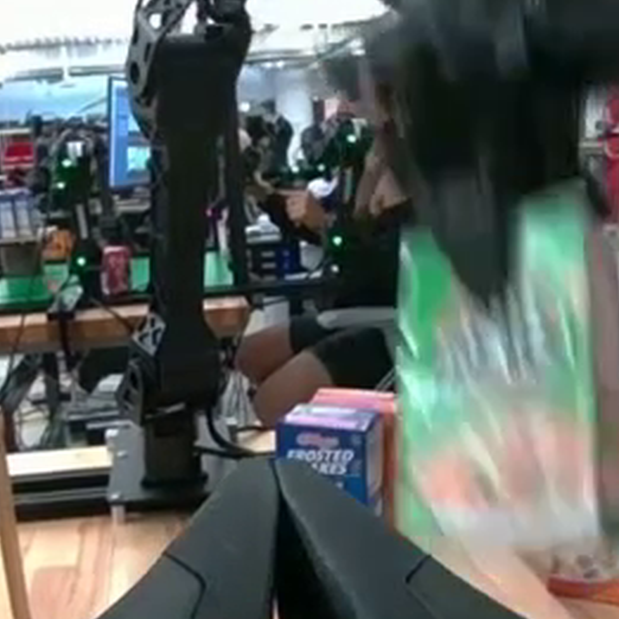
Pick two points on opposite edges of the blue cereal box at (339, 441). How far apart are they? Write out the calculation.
Real size ≈ 8.1 cm
Edges: (290, 414), (383, 466)
Apparent size = √((383 - 290)² + (466 - 414)²) = 107 px
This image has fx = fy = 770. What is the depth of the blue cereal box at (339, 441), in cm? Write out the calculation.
Depth = focal length · real size / apparent size = 770 · 8.1 / 107 = 58.3 cm
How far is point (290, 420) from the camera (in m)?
0.59
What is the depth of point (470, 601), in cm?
6.6
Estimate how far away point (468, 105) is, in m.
0.30
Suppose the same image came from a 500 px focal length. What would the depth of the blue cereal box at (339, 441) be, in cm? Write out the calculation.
Depth = focal length · real size / apparent size = 500 · 8.1 / 107 = 37.9 cm
